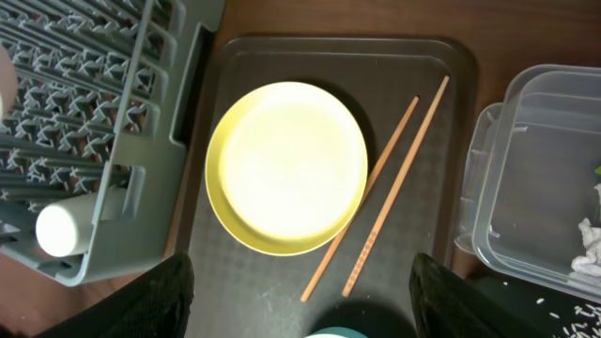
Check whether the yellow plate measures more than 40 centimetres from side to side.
No
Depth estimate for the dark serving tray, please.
32.1 centimetres
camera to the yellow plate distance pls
34.1 centimetres
